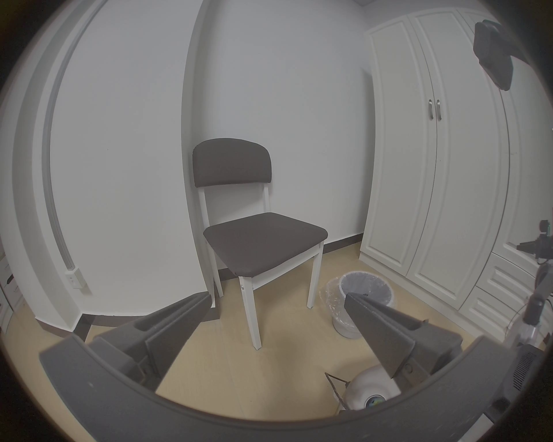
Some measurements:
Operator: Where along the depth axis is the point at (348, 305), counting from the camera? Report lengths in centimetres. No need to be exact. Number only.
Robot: 8
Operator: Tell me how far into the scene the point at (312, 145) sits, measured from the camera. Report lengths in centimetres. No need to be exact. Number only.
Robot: 86
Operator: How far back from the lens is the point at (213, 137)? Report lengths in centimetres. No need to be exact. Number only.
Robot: 63
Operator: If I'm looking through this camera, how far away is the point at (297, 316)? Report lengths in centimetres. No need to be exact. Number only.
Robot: 65
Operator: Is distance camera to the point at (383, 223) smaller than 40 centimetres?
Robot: No.
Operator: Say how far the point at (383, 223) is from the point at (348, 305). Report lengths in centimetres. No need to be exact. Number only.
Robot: 101
